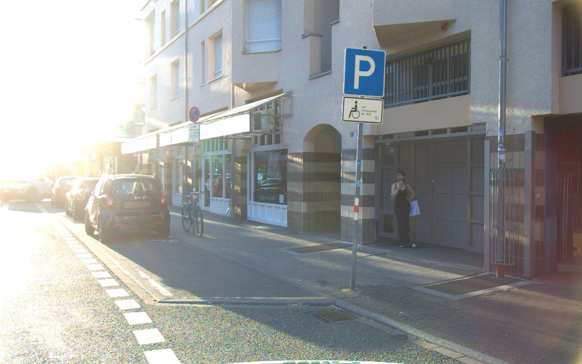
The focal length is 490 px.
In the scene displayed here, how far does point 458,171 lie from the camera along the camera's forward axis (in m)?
10.2

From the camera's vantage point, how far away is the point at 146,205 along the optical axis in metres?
12.0

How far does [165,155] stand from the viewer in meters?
24.2

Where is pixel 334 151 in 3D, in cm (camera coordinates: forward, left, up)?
(1356, -107, 73)

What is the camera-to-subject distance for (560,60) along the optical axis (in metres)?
6.95

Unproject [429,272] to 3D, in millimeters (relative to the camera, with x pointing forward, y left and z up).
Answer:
(7905, -2159, -1445)

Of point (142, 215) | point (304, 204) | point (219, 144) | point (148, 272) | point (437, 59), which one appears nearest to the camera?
point (148, 272)

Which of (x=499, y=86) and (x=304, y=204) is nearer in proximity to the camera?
(x=499, y=86)

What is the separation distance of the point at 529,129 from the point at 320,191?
675cm

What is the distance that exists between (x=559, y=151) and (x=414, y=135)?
12.1ft

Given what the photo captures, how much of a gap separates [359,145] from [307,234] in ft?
10.1

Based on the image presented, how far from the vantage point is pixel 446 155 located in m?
10.5

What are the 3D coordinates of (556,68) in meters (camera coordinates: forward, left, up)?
(6.92, -3.68, 1.49)

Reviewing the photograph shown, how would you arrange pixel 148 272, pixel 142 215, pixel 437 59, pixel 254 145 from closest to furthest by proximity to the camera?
pixel 148 272 < pixel 437 59 < pixel 142 215 < pixel 254 145

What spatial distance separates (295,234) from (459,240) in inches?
170

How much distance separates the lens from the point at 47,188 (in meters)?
28.6

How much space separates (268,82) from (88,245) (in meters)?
6.31

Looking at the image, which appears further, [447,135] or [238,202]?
[238,202]

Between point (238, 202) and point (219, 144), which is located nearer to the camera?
point (238, 202)

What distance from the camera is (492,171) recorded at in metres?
7.70

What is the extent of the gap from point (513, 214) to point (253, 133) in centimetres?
753

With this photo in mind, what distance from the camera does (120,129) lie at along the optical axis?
36283mm

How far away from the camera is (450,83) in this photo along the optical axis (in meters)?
10.2
